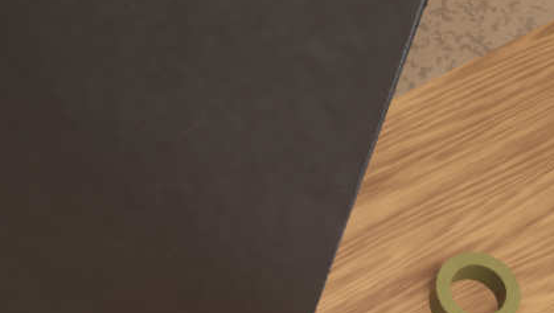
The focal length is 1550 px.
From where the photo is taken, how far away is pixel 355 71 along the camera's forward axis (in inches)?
20.52

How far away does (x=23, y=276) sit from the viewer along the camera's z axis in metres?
0.742

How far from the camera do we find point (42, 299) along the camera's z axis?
756 mm

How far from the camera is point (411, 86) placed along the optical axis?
0.974 metres
